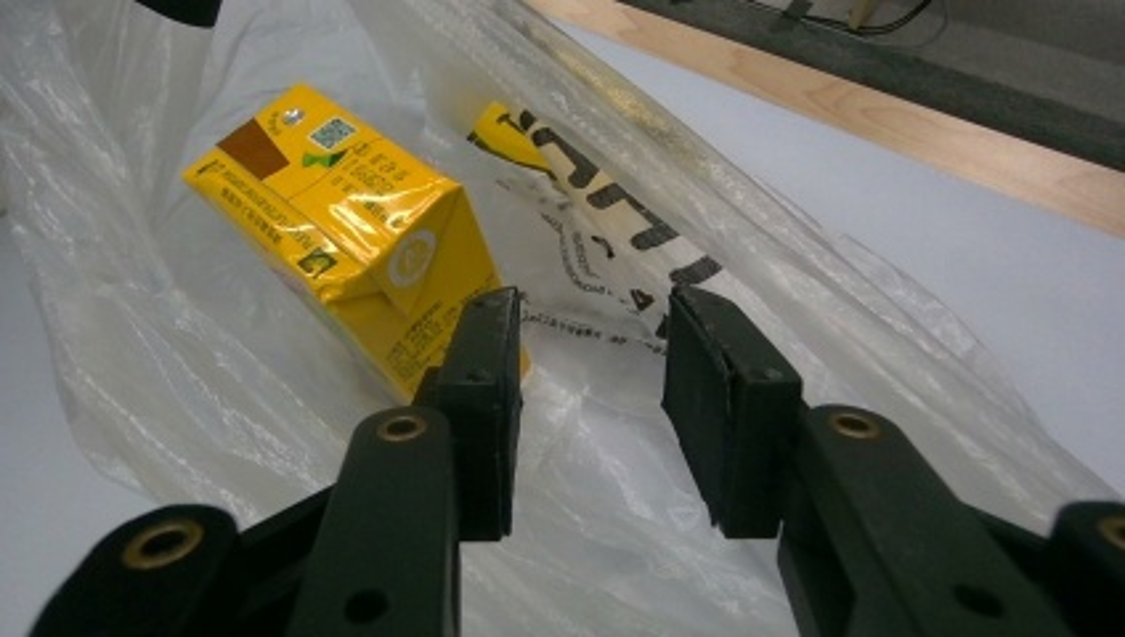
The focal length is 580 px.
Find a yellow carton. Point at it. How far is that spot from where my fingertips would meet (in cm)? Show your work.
Where the fingertips would meet: at (606, 351), depth ≈ 11.2 cm
Yellow carton: at (356, 218), depth ≈ 12.6 cm
Ahead = object depth - fingertip depth = 12.6 - 11.2 = 1.4 cm
Right of the fingertips ≈ -5.3 cm
Down from the fingertips ≈ -2.8 cm
Straight-line distance = sqrt(ahead^2 + right^2 + down^2) = sqrt(1.4^2 + (-5.3)^2 + (-2.8)^2) = 6.2 cm
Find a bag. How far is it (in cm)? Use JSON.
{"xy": [221, 391], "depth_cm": 22.8}
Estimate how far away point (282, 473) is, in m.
0.21
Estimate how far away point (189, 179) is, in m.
0.14
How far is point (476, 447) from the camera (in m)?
0.07
